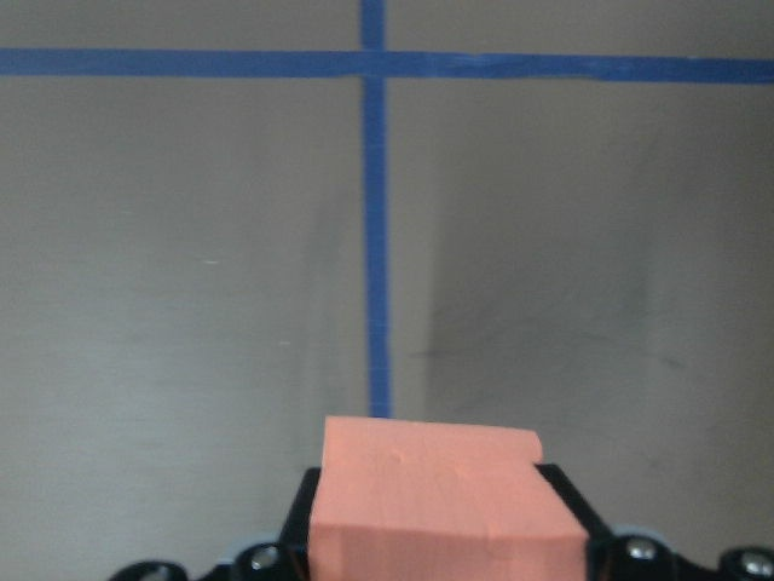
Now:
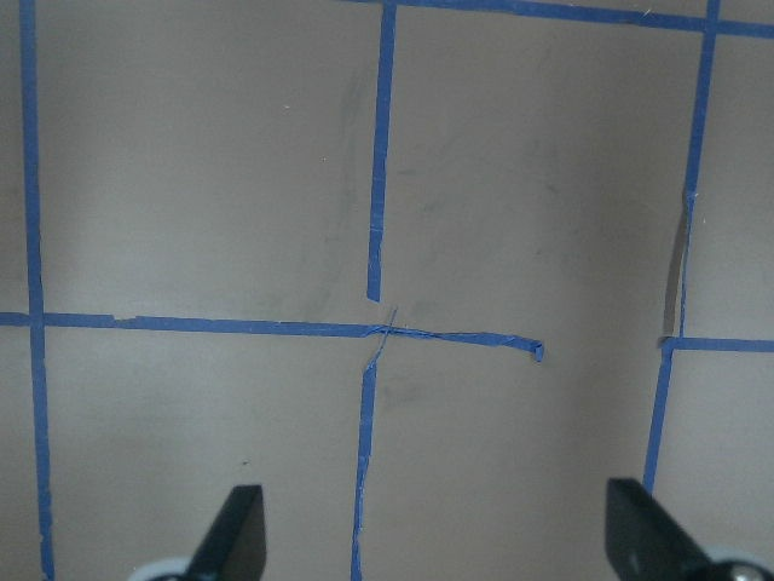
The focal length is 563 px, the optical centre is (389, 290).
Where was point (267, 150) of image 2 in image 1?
[184, 338]
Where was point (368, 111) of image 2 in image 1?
[350, 262]
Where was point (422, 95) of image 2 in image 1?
[441, 228]
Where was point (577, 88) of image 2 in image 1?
[707, 198]
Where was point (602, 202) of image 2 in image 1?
[753, 379]
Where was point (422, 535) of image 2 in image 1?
out of view
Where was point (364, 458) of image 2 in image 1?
out of view
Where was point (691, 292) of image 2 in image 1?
out of view
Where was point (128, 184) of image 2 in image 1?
out of view
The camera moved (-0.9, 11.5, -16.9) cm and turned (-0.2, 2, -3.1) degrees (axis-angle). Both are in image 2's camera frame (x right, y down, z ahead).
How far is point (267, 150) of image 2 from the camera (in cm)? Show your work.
Same point in image 1: (184, 338)
Lens distortion: small
With the camera's turn undone = (184, 338) rotated by (0.2, -2, 3.1) degrees = (159, 325)
Shift in y = 325 - 150 = 175 px
Pixels from centre = 325 - 290 = 35 px
Depth = (focal length * move down - pixels from centre * move ahead) / shift = (563 * 11.5 - 35 * (-16.9)) / 175 = (6474.5 - (-591.5)) / 175 = 7066 / 175 = 40.4 cm
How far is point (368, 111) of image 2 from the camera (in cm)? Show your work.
Same point in image 1: (350, 262)
Lens distortion: small
With the camera's turn undone = (350, 262) rotated by (0.2, -2, 3.1) degrees = (332, 257)
Shift in y = 257 - 111 = 146 px
Pixels from centre = 257 - 290 = -33 px
Depth = (focal length * move down - pixels from centre * move ahead) / shift = (563 * 11.5 - (-33) * (-16.9)) / 146 = (6474.5 - 557.7) / 146 = 5916.8 / 146 = 40.5 cm
